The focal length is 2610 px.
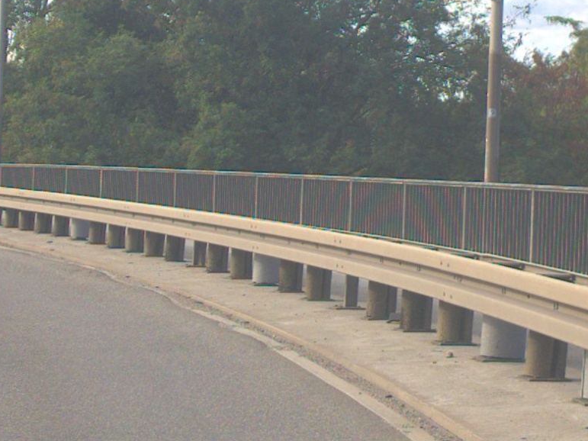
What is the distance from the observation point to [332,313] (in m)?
21.2

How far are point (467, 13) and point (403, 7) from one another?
144cm

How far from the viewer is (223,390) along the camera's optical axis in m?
15.6

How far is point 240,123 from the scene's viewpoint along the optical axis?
55.8 metres

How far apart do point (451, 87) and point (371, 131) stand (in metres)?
2.07

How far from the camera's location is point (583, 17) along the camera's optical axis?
238 feet

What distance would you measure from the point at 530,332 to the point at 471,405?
2.17m

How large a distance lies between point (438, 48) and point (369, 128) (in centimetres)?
235

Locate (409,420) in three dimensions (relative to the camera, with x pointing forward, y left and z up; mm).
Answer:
(13891, -612, -1051)

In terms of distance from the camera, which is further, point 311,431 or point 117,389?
point 117,389

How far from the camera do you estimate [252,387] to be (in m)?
15.9

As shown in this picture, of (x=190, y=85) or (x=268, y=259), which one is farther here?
(x=190, y=85)

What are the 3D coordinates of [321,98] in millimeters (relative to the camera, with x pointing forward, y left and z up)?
(56957, -595, 2634)

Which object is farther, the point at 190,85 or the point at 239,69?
the point at 190,85

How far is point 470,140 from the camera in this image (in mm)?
59191

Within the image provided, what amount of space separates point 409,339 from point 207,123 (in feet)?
140

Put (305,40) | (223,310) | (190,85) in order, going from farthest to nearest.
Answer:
(190,85), (305,40), (223,310)

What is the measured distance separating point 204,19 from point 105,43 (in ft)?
8.12

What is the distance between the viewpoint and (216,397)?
50.3ft

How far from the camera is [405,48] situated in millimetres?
57307

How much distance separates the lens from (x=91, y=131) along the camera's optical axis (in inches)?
2200

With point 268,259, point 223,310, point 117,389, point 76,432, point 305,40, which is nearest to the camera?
point 76,432

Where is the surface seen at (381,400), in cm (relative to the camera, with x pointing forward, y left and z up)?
(1483, -50, -102)
